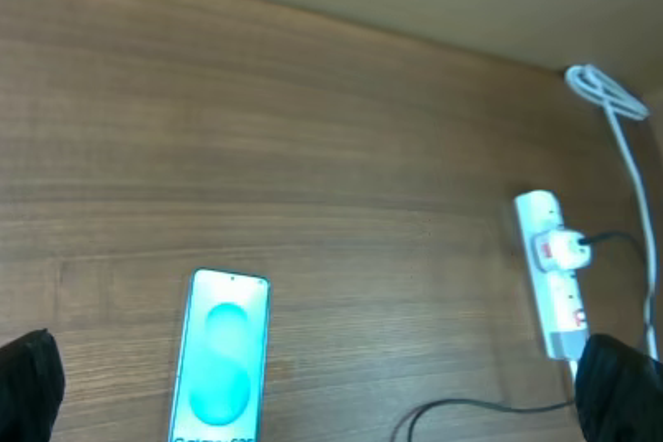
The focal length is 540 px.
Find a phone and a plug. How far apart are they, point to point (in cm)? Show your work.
Phone: at (218, 391), depth ≈ 42.0 cm
Plug: at (563, 254), depth ≈ 61.8 cm
Gap in the image plane ≈ 36.7 cm
Depth gap = 61.8 − 42.0 = 19.8 cm
Distance = √(gap in the image plane² + depth gap²) = √(36.7² + 19.8²) = 41.7 cm
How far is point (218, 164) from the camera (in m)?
0.492
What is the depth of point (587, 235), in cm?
74.1
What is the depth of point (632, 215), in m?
0.813
